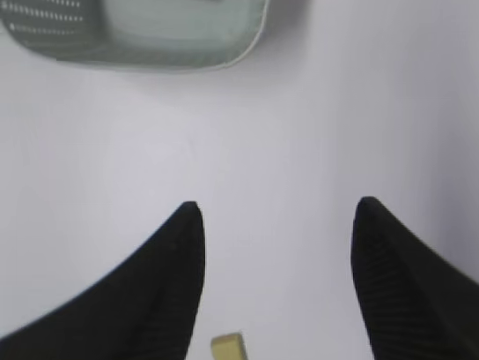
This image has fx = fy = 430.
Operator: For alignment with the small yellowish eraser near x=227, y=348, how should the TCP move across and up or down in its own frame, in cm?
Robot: You'd move 3.8 centimeters left and 20.9 centimeters down.
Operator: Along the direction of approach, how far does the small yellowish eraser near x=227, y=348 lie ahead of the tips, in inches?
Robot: Around 5.6 inches forward.
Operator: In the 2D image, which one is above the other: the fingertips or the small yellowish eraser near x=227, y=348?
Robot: In the 2D image, the fingertips are above the small yellowish eraser near x=227, y=348.
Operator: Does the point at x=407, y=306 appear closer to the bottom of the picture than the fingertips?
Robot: Yes.
